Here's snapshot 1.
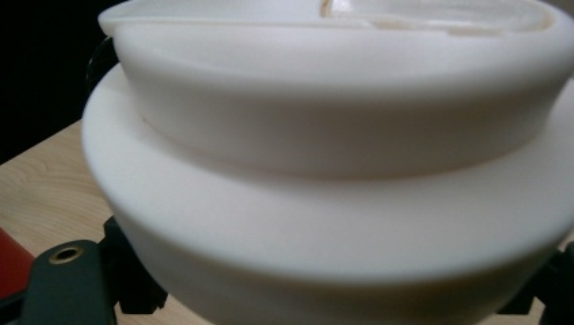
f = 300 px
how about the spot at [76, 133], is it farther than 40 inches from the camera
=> No
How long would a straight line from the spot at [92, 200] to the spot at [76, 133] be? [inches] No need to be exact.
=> Approx. 8 inches
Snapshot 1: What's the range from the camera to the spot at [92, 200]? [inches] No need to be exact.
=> Approx. 14 inches
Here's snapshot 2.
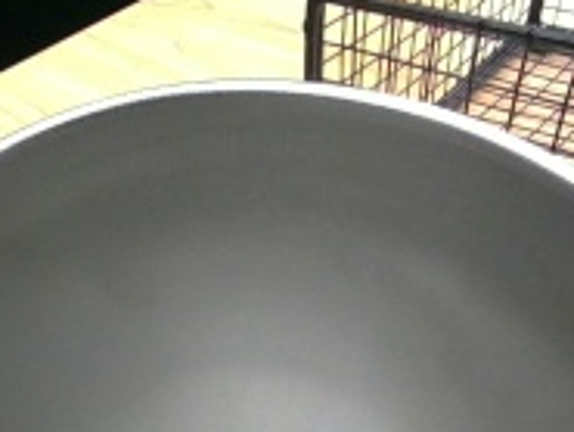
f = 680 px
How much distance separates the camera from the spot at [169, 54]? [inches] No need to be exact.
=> Approx. 16 inches
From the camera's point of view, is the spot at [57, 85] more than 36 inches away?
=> No
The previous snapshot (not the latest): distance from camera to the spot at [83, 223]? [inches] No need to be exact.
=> Approx. 13 inches
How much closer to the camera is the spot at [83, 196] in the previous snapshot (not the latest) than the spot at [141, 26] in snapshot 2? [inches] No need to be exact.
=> 3 inches
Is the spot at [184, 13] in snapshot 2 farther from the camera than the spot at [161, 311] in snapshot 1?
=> Yes
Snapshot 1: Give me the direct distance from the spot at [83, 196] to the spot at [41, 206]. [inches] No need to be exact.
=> Approx. 2 inches
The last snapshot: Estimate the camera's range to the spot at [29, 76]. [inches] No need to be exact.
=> Approx. 16 inches
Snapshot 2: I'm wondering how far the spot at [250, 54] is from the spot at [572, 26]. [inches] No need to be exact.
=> Approx. 7 inches
